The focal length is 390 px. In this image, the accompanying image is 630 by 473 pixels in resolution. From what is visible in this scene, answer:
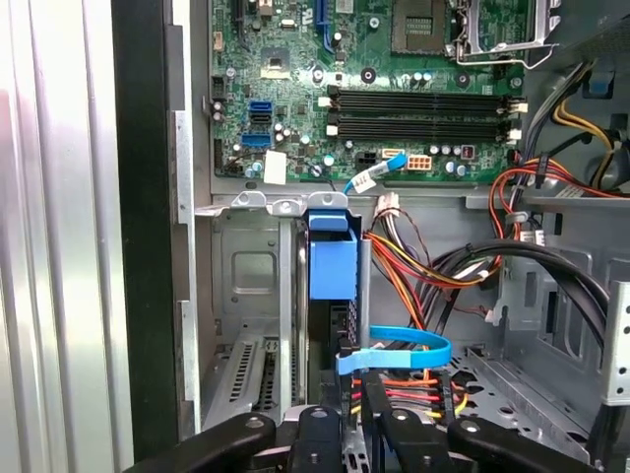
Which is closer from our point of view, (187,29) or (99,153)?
(187,29)

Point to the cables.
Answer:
[423,281]

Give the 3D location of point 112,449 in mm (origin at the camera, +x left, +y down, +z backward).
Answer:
(182, 187, -346)

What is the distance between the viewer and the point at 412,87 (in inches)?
12.02

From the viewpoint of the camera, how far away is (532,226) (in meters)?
0.29

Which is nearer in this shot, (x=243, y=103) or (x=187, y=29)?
(x=187, y=29)

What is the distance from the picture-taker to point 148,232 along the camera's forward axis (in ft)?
0.50

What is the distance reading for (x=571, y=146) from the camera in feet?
1.08

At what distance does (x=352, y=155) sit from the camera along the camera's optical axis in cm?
30.8

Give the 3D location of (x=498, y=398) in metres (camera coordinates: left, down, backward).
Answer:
(-0.129, 0.110, -0.270)

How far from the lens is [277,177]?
0.25 meters

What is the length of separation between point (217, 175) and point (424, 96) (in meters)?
0.17

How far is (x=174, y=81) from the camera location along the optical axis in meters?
0.15

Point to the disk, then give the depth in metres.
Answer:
(330, 264), 0.174 metres

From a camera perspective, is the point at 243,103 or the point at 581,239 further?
the point at 243,103

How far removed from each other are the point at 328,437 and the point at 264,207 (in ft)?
0.33

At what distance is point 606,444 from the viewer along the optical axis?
207 millimetres

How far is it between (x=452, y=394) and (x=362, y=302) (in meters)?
0.06

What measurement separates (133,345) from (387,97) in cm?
24.8
